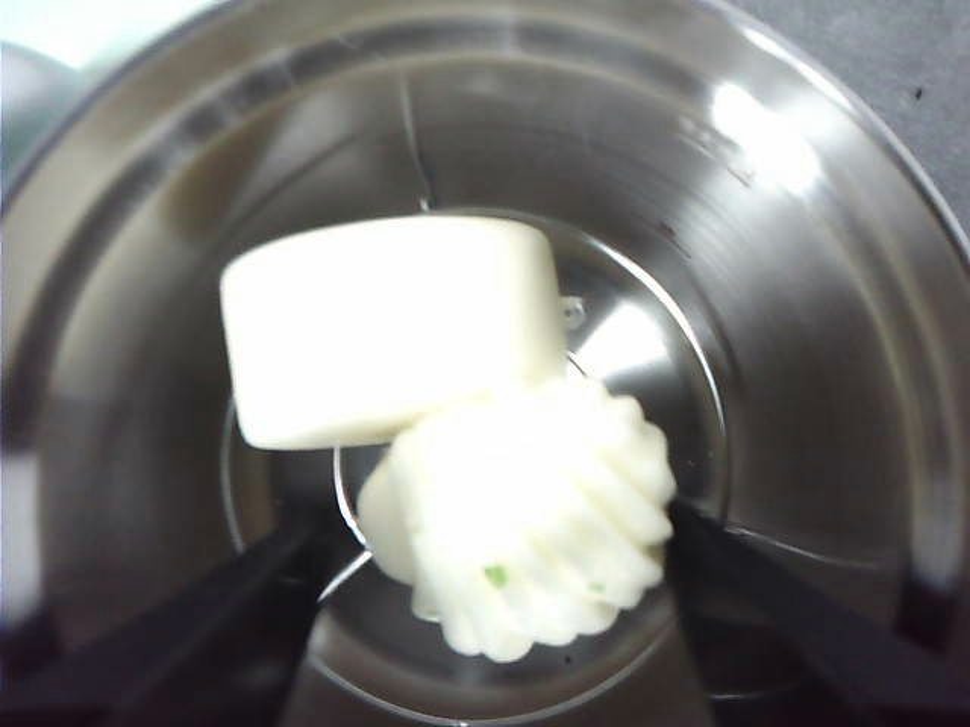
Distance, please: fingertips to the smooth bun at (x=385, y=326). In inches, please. About 1.7 in straight-line.
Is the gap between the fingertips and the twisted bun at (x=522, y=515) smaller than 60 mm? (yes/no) yes
